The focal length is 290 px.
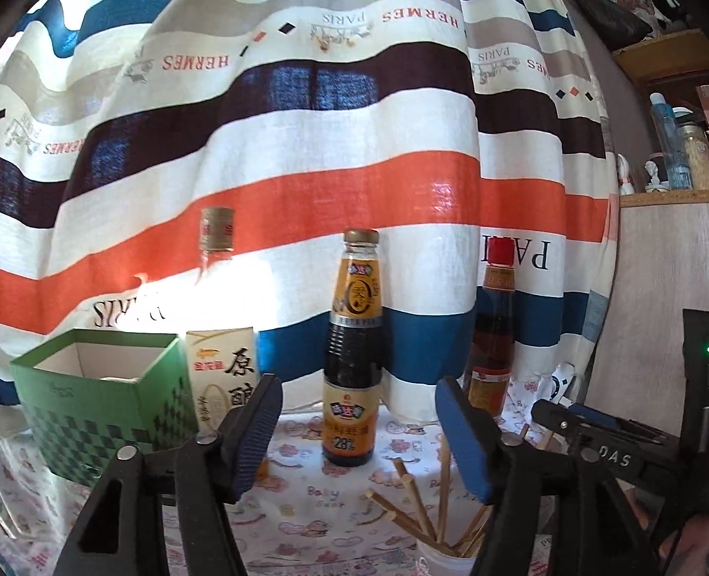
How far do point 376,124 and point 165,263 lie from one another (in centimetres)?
25.3

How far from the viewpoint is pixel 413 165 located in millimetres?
235

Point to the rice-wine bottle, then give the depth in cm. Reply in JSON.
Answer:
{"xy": [220, 367], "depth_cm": 21.2}

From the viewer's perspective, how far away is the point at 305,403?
31.3cm

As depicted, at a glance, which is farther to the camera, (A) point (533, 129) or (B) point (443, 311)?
(A) point (533, 129)

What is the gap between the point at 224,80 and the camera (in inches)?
9.38

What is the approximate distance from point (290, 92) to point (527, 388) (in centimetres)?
49.8

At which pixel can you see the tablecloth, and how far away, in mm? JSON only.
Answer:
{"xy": [310, 514], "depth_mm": 227}

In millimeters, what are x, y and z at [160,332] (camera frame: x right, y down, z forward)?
(-210, 46, 263)

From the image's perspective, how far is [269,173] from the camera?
0.25 m

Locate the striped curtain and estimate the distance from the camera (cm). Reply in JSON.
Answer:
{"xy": [310, 176], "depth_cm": 26.2}

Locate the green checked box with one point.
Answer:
(96, 405)

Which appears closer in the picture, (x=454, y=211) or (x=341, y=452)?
(x=454, y=211)

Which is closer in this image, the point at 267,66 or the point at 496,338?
the point at 267,66

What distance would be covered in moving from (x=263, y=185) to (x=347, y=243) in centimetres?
9.6

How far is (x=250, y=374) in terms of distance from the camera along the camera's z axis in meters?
0.23

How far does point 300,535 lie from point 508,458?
288 mm

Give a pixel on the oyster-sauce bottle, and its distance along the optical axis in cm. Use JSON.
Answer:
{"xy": [356, 348], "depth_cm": 26.6}

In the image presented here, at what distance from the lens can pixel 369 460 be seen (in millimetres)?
286

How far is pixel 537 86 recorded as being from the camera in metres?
0.26

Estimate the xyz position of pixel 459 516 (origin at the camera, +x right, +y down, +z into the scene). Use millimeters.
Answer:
(128, 273, 256)

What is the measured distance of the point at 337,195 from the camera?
10.89 inches
